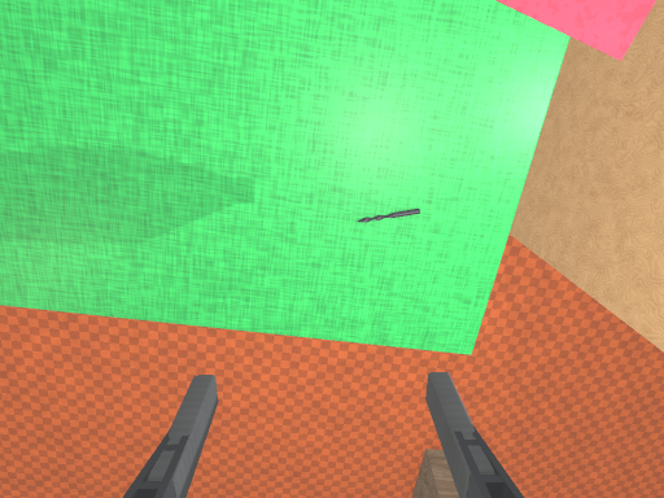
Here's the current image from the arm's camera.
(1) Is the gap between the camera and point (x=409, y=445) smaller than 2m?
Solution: yes
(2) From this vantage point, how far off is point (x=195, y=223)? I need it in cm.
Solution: approximately 42.4cm
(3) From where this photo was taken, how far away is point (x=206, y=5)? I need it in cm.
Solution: approximately 35.4cm
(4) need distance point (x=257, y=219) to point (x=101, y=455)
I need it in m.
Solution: approximately 1.362m
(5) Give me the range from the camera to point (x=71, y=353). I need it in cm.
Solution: approximately 121.1cm
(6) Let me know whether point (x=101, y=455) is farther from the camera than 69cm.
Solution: yes
